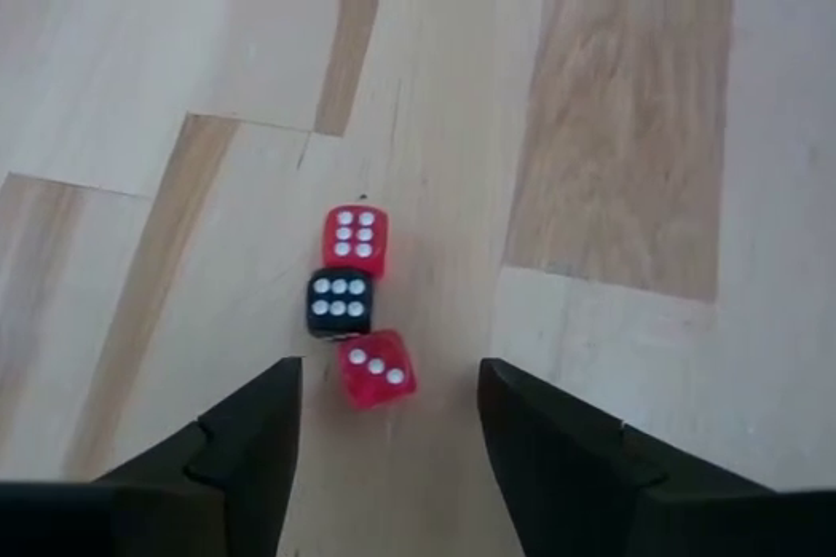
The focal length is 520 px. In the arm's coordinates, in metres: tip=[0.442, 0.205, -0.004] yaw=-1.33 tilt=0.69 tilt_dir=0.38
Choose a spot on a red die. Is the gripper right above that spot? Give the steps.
Red die: pixel (378, 375)
Spot straight below the gripper: (397, 379)
Error right in the image ≈ -0.004 m
Error up in the image ≈ 0.000 m
Image right, in the arm's axes = (cos(yaw), sin(yaw)) = (cos(-1.33), sin(-1.33)) = (0.238, -0.971)
Image up, in the arm's axes = (-sin(yaw), cos(yaw)) = (0.971, 0.238)
Move = error right × image right + error up × image up = -0.004 × (0.238, -0.971) + 0.000 × (0.971, 0.238) = (-0.001, 0.004) m
Target = tip + move = (0.442, 0.205) + (-0.001, 0.004) = (0.441, 0.209) m
Length of the move = √((-0.001)² + 0.004²) = 0.004 m
Lined up (within 0.02 m)? 0.004 < 0.02, so yes
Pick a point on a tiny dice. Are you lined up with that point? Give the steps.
Tiny dice: pixel (339, 288)
Spot straight below the gripper: (397, 379)
Error right in the image ≈ -0.012 m
Error up in the image ≈ 0.017 m
Image right, in the arm's axes = (cos(yaw), sin(yaw)) = (cos(-1.33), sin(-1.33)) = (0.238, -0.971)
Image up, in the arm's axes = (-sin(yaw), cos(yaw)) = (0.971, 0.238)
Move = error right × image right + error up × image up = -0.012 × (0.238, -0.971) + 0.017 × (0.971, 0.238) = (0.014, 0.016) m
Target = tip + move = (0.442, 0.205) + (0.014, 0.016) = (0.456, 0.221) m
Length of the move = √(0.014² + 0.016²) = 0.021 m
Lined up (within 0.02 m)? 0.021 ≥ 0.02, so no
